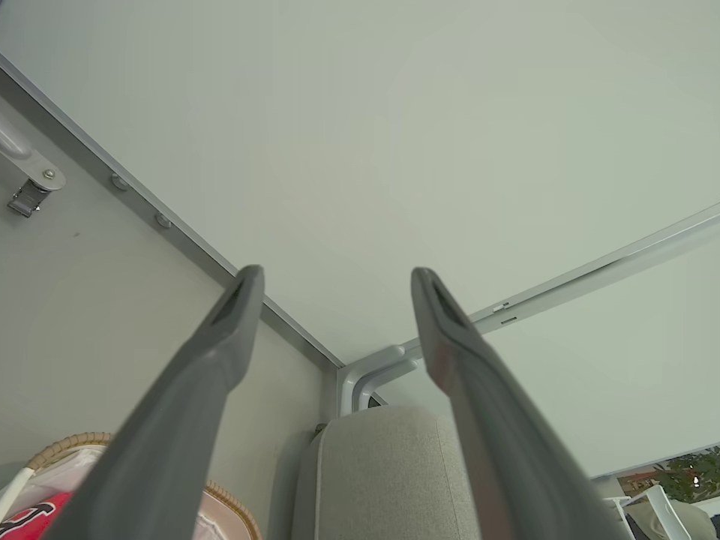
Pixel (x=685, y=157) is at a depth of 614 mm.
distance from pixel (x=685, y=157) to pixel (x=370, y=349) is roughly 687 mm
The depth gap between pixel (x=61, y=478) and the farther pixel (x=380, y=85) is 215 mm.
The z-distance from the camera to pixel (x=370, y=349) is 897 mm.
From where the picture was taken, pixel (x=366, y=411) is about 677 mm away.
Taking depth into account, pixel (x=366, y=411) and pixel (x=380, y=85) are 547 mm apart.
